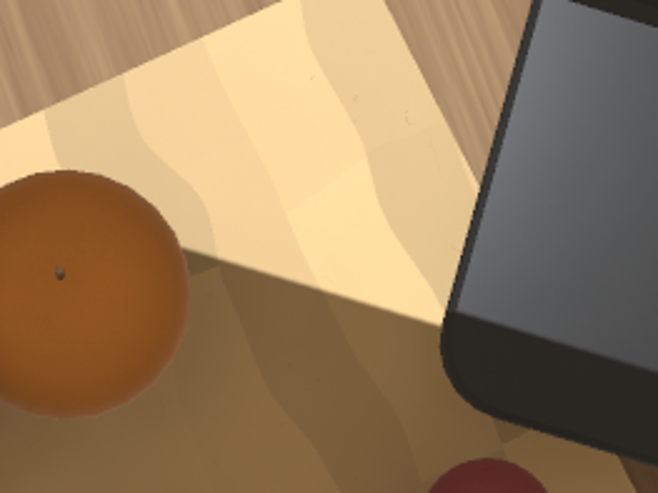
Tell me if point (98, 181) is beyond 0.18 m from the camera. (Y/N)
Y
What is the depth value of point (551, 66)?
about 0.490 m
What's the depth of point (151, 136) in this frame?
about 0.477 m
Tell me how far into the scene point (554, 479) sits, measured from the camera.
about 0.474 m
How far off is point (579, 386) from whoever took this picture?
about 0.471 m
